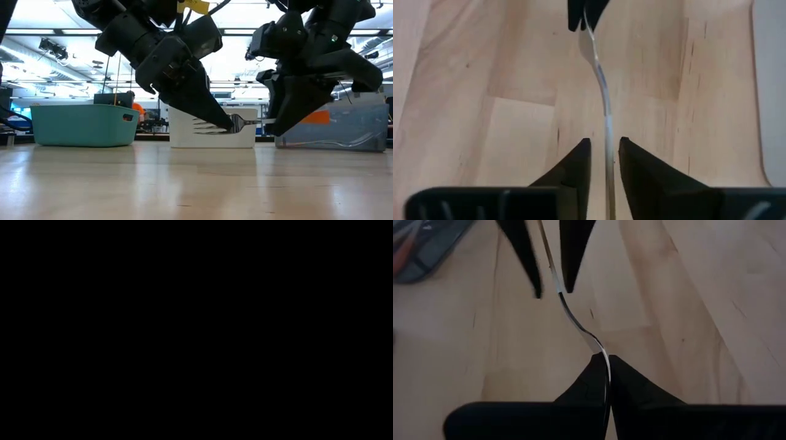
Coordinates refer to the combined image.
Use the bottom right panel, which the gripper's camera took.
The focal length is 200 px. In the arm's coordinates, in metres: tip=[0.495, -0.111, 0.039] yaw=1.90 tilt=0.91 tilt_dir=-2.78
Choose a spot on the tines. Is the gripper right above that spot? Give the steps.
Tines: pixel (606, 362)
Going straight down, the gripper lands at: (606, 386)
Gap right in the picture ~ -0.001 m
Gap up in the picture ~ -0.004 m
Picture right, in the arm's axes = (cos(yaw), sin(yaw)) = (cos(1.90), sin(1.90)) = (-0.323, 0.946)
Picture up, in the arm's axes = (-sin(yaw), cos(yaw)) = (-0.946, -0.323)
Move = gap right * picture right + gap up * picture up = -0.001 * (-0.323, 0.946) + (-0.004) * (-0.946, -0.323) = (0.004, 0.000) m
New position = tip + move = (0.495, -0.111) + (0.004, 0.000) = (0.499, -0.111) m
Length of the move = sqrt(0.004**2 + 0.000**2) = 0.004 m
Lined up (within 0.02 m)? 0.004 < 0.02, so yes
